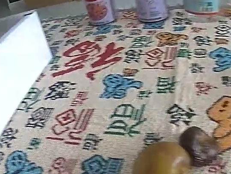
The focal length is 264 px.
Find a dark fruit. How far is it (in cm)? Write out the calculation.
Position in the image: (199, 146)
Opposite edges: (188, 128), (211, 163)
Apparent size = √((211 - 188)² + (163 - 128)²) = 42 px
Real size ≈ 3.8 cm
Distance from the camera = focal length × real size / apparent size = 264 × 3.8 / 42 = 23.9 cm
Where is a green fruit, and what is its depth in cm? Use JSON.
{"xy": [162, 168], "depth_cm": 19.6}
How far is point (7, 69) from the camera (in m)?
0.331
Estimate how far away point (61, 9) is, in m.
2.457
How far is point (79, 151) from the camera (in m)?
0.278
